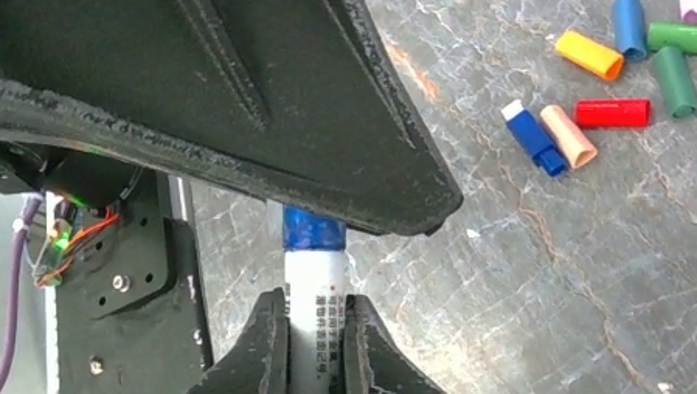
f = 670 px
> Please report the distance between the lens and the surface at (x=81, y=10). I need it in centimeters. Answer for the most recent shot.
10.6 cm
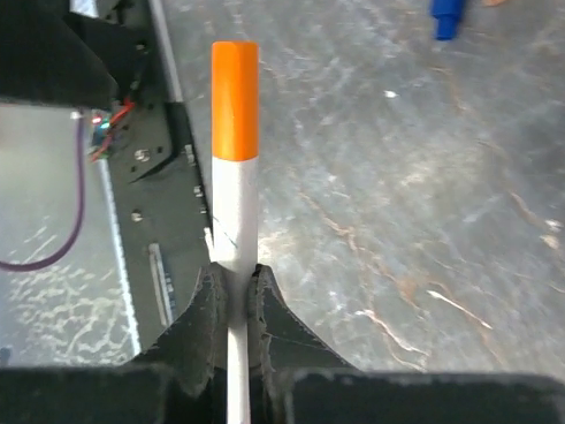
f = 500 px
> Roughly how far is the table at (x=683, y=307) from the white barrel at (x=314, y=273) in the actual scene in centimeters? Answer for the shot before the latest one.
20.6 cm
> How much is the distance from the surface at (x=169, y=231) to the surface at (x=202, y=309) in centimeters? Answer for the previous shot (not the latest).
5.6 cm
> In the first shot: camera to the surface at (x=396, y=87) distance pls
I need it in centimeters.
12.3 cm
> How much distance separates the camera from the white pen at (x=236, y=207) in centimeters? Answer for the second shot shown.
13.4 cm
